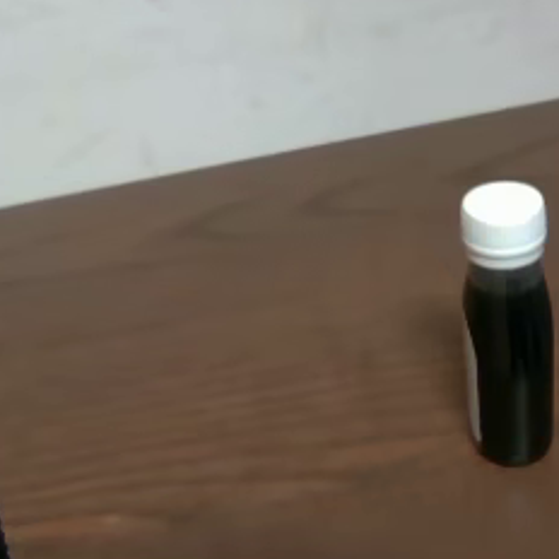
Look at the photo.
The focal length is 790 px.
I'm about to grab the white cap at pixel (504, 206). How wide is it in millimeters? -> The white cap at pixel (504, 206) has a width of 30 millimeters.
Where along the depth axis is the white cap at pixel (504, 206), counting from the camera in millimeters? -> The camera sees the white cap at pixel (504, 206) at a depth of 277 millimeters.
